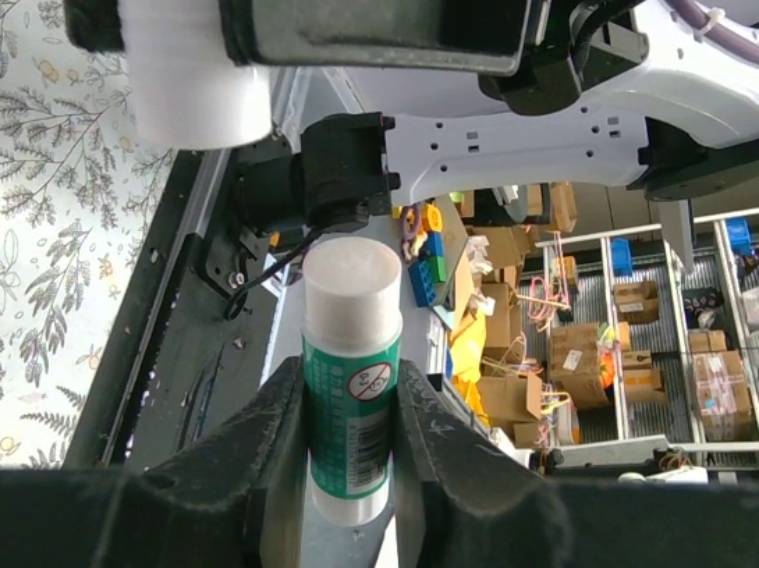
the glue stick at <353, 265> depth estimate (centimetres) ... 10.8
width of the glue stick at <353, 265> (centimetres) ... 1.8
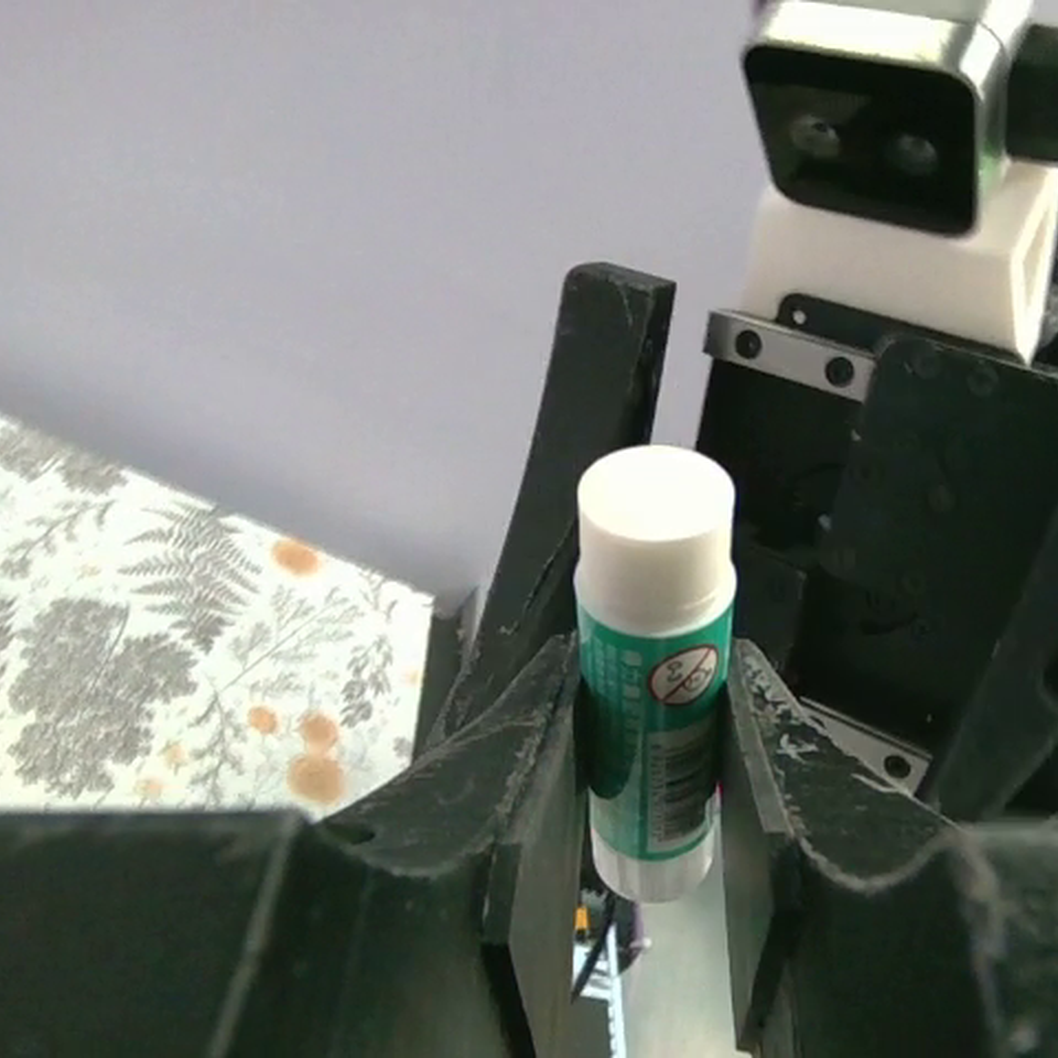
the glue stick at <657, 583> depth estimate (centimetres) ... 10.5
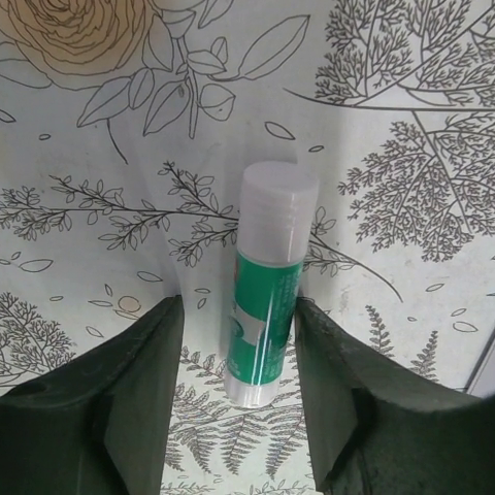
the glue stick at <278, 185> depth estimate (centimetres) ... 11.6
